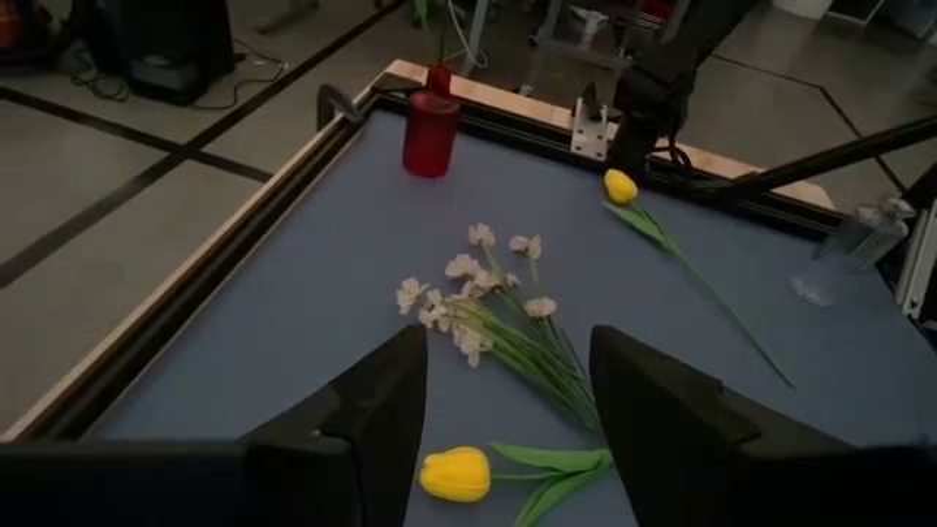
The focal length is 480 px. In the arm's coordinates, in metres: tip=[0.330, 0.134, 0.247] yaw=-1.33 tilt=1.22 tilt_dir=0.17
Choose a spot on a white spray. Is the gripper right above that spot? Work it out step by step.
White spray: pixel (476, 293)
Spot straight below the gripper: below the picture
Gap right in the picture ≈ 0.033 m
Gap up in the picture ≈ 0.251 m
Picture right, in the arm's axes = (cos(yaw), sin(yaw)) = (cos(-1.33), sin(-1.33)) = (0.238, -0.971)
Picture up, in the arm's axes = (-sin(yaw), cos(yaw)) = (0.971, 0.238)
Move = gap right × picture right + gap up × picture up = 0.033 × (0.238, -0.971) + 0.251 × (0.971, 0.238) = (0.252, 0.028) m
Goal = tip + move = (0.330, 0.134) + (0.252, 0.028) = (0.582, 0.162) m
Distance to move = √(0.252² + 0.028²) = 0.254 m
Lined up (within 0.02 m)? 0.254 ≥ 0.02, so no
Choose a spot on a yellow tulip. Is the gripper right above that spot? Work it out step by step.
Yellow tulip: pixel (456, 473)
Spot straight below the gripper: below the picture
Gap right in the picture ≈ 0.017 m
Gap up in the picture ≈ 0.075 m
Picture right, in the arm's axes = (cos(yaw), sin(yaw)) = (cos(-1.33), sin(-1.33)) = (0.238, -0.971)
Picture up, in the arm's axes = (-sin(yaw), cos(yaw)) = (0.971, 0.238)
Move = gap right × picture right + gap up × picture up = 0.017 × (0.238, -0.971) + 0.075 × (0.971, 0.238) = (0.077, 0.001) m
Goal = tip + move = (0.330, 0.134) + (0.077, 0.001) = (0.407, 0.135) m
Distance to move = √(0.077² + 0.001²) = 0.077 m
Lined up (within 0.02 m)? 0.077 ≥ 0.02, so no
